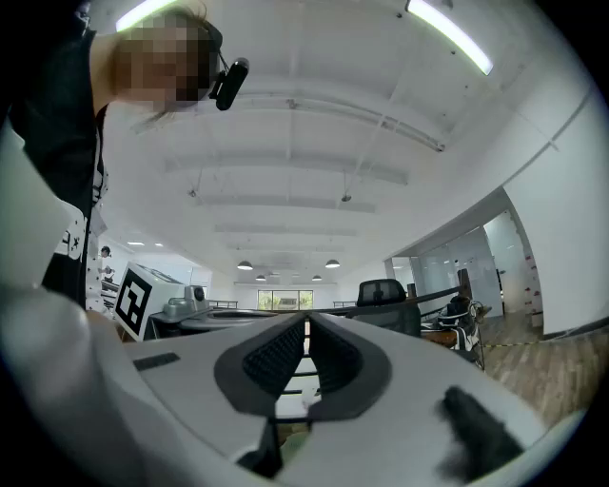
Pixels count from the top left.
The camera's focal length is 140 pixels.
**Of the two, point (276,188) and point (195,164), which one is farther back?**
Point (276,188).

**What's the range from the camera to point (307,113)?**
Close to 1.66 m.

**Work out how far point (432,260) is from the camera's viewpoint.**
3.97 m or so.

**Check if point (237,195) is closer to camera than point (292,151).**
no

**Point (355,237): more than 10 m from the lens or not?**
no

